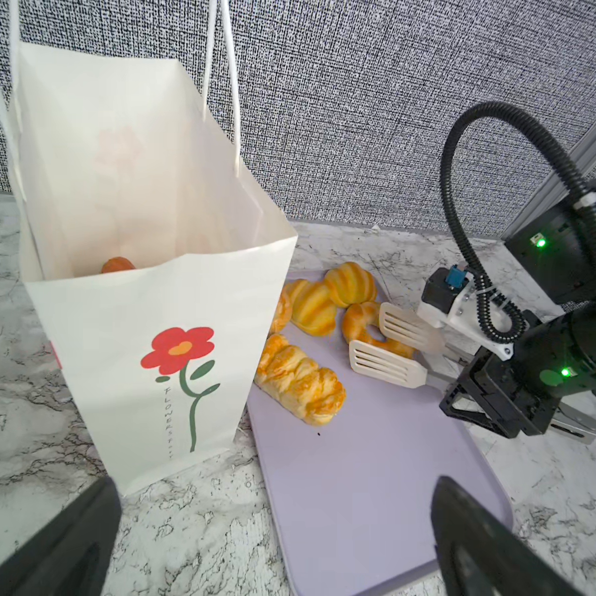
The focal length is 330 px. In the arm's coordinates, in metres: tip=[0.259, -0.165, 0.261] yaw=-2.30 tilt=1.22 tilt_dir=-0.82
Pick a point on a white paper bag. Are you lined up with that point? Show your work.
White paper bag: pixel (133, 183)
Where the gripper would land if lowered straight down: (196, 579)
Gap right in the picture ≈ -0.107 m
Gap up in the picture ≈ 0.260 m
Picture right, in the arm's axes = (cos(yaw), sin(yaw)) = (cos(-2.30), sin(-2.30)) = (-0.666, -0.746)
Picture up, in the arm's axes = (-sin(yaw), cos(yaw)) = (0.746, -0.666)
Move = gap right · picture right + gap up · picture up = -0.107 · (-0.666, -0.746) + 0.260 · (0.746, -0.666) = (0.265, -0.093) m
Target = tip + move = (0.259, -0.165) + (0.265, -0.093) = (0.524, -0.258) m
Length of the move = √(0.265² + (-0.093)²) = 0.281 m
Lined up (within 0.02 m)? 0.281 ≥ 0.02, so no
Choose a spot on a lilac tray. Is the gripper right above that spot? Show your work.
Lilac tray: pixel (352, 475)
Where the gripper would land if lowered straight down: (196, 579)
Gap right in the picture ≈ 0.153 m
Gap up in the picture ≈ 0.084 m
Picture right, in the arm's axes = (cos(yaw), sin(yaw)) = (cos(-2.30), sin(-2.30)) = (-0.666, -0.746)
Picture up, in the arm's axes = (-sin(yaw), cos(yaw)) = (0.746, -0.666)
Move = gap right · picture right + gap up · picture up = 0.153 · (-0.666, -0.746) + 0.084 · (0.746, -0.666) = (-0.039, -0.170) m
Target = tip + move = (0.259, -0.165) + (-0.039, -0.170) = (0.220, -0.335) m
Length of the move = √((-0.039)² + (-0.170)²) = 0.174 m
Lined up (within 0.02 m)? 0.174 ≥ 0.02, so no
